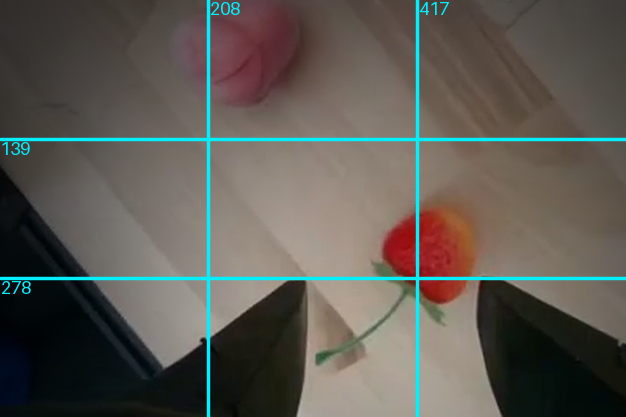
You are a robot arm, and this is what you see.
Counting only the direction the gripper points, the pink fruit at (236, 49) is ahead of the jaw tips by 39 mm.
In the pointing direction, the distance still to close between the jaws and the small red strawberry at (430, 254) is 28 mm.
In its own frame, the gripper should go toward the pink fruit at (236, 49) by 38 mm left and 49 mm up.
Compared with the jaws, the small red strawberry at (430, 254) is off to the right.
